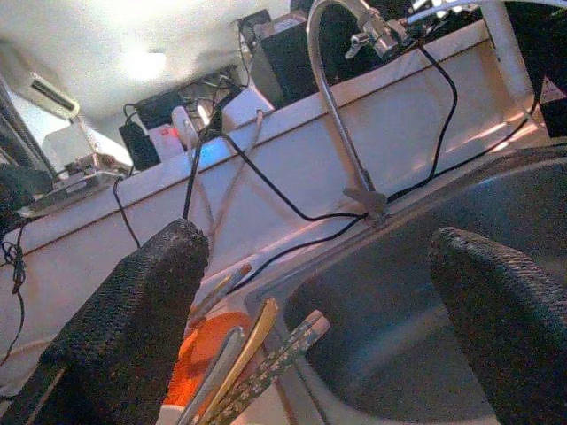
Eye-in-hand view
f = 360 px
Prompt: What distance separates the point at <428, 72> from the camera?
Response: Approximately 629 mm

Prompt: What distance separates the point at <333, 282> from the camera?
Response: Approximately 518 mm

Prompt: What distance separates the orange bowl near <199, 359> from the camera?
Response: Approximately 384 mm

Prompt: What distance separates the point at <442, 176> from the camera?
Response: Approximately 644 mm

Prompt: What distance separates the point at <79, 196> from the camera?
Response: Approximately 487 mm

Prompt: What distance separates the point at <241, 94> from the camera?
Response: Approximately 535 mm

